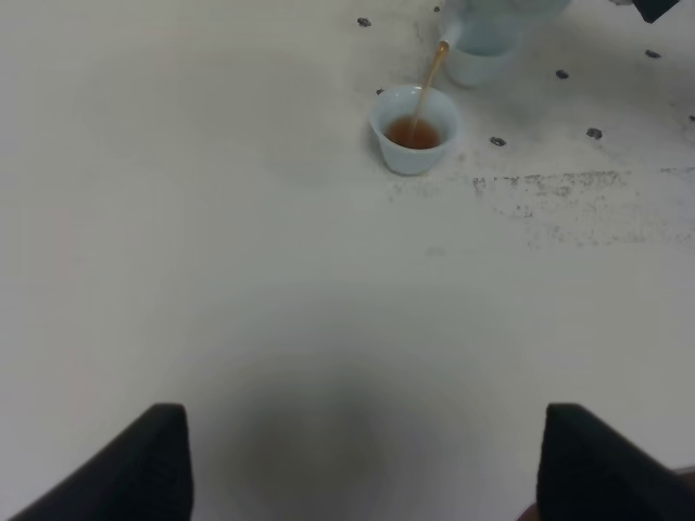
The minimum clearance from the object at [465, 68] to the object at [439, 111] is 50 mm.
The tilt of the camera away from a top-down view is 33°.
